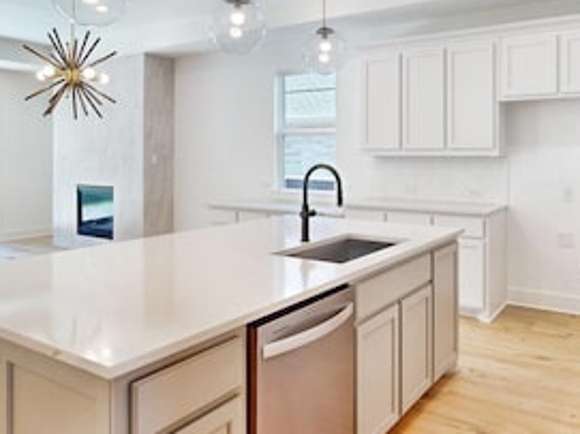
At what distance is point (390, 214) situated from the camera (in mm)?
4616

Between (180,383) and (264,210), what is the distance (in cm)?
393

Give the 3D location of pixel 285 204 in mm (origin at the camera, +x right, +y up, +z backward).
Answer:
(-19, 164, -5858)

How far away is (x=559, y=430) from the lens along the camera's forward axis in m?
2.68

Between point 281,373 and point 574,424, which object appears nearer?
point 281,373

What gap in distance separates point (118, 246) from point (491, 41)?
3.27m

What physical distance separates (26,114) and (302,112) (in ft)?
15.7

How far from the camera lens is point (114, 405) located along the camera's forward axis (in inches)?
54.6

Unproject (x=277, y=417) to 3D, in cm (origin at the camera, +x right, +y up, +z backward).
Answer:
(-3, -63, -185)

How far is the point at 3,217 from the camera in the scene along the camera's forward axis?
8.42m

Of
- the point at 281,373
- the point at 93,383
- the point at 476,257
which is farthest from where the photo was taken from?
the point at 476,257

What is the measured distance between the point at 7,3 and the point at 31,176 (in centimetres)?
361

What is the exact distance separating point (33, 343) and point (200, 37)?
5090mm

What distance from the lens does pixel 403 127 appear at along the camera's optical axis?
4.72m

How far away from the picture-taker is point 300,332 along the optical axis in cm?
187

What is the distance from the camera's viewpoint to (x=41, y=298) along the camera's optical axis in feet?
6.03

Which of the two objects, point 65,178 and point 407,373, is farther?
point 65,178

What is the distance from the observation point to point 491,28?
415 centimetres

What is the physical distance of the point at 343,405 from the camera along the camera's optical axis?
7.23ft

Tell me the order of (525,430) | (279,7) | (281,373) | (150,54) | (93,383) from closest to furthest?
(93,383), (281,373), (525,430), (279,7), (150,54)

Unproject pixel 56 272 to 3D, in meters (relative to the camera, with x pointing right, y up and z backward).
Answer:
(-0.87, -0.19, -2.19)

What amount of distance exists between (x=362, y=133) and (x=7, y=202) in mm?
5938

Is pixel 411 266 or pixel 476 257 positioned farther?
pixel 476 257
